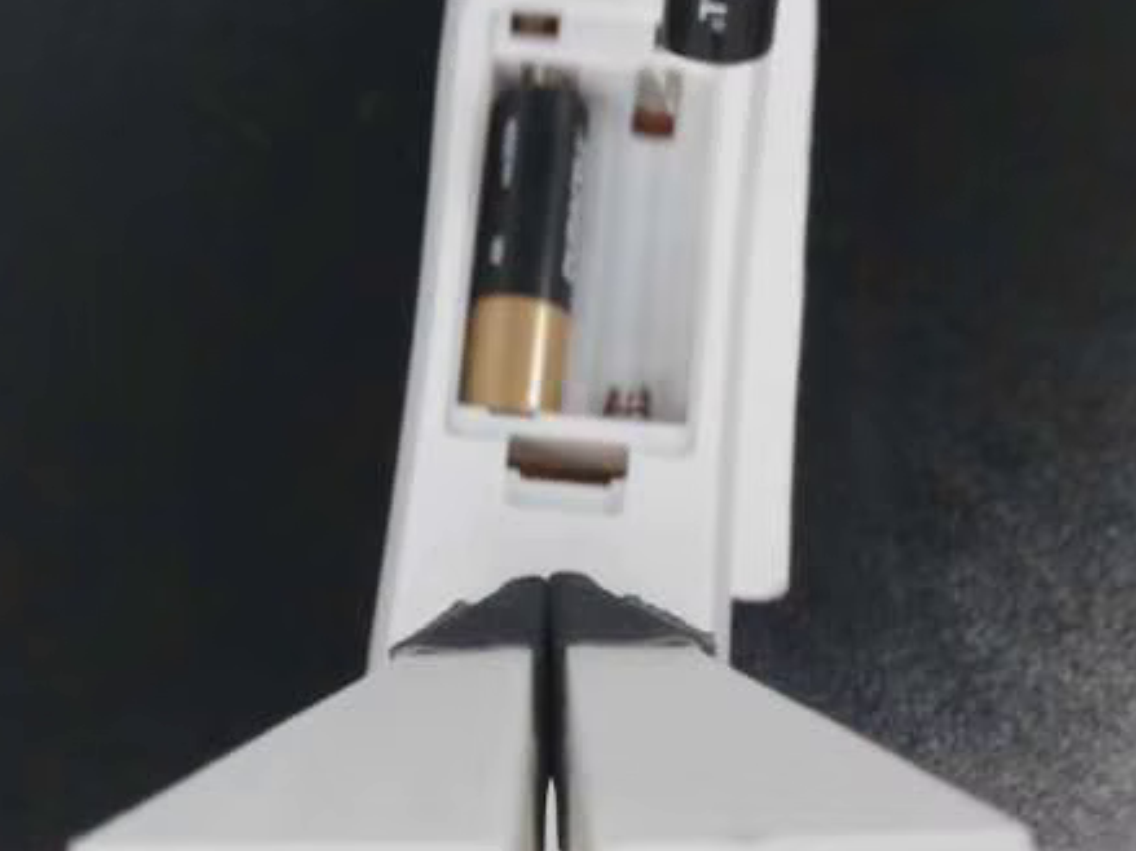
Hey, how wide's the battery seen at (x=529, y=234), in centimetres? 1.4 centimetres
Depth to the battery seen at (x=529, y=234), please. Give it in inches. 8.2 inches
